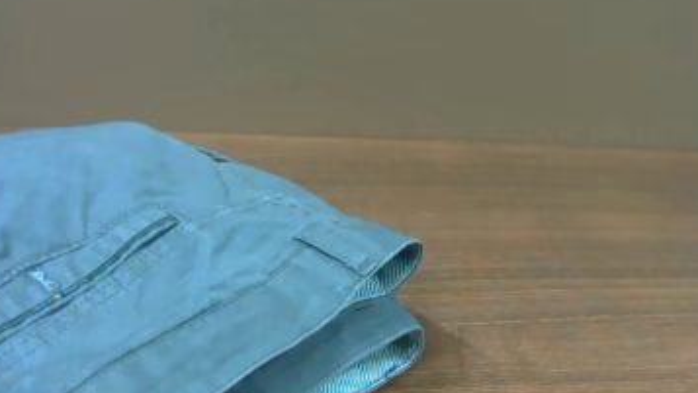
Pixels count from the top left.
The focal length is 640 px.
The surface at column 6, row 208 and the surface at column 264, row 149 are 29 cm apart.
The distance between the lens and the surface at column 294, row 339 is 28 cm.
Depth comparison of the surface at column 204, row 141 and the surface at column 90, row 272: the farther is the surface at column 204, row 141.
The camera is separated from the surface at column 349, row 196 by 53 cm.
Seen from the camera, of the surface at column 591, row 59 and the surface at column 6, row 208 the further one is the surface at column 591, row 59.
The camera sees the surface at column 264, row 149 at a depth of 60 cm.
